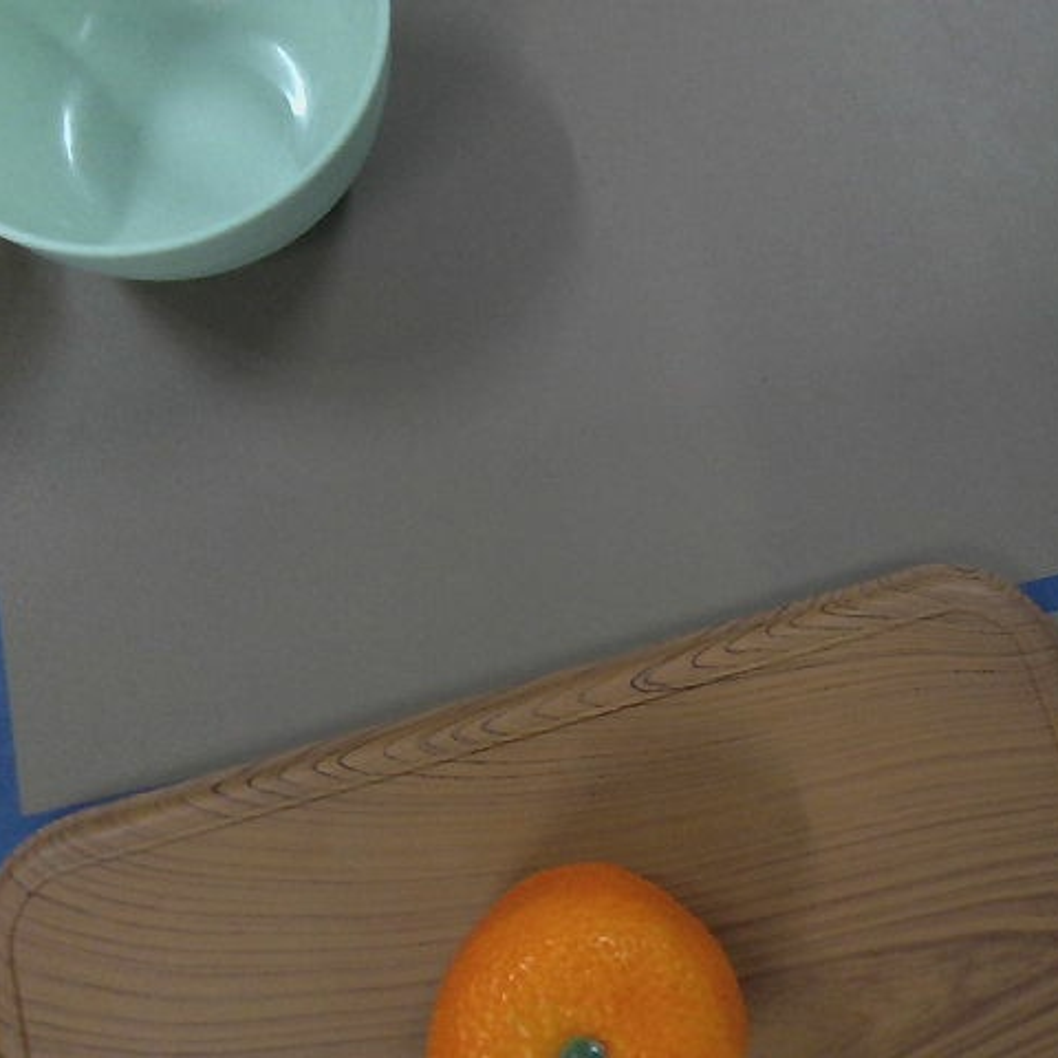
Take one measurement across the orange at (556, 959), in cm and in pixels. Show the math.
True size ~ 6.0 cm
Endpoints: (455, 959), (726, 959)
Size in pixels = 726 - 455 = 271 px
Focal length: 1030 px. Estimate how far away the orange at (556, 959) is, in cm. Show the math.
Distance from the camera = focal length * true size / size in pixels = 1030 * 6.0 / 271 = 22.8 cm
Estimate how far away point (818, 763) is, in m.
0.27
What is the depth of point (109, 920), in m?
0.27
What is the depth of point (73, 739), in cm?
28.8
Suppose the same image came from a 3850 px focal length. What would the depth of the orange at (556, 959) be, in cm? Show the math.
Distance from the camera = focal length * true size / size in pixels = 3850 * 6.0 / 271 = 85.2 cm
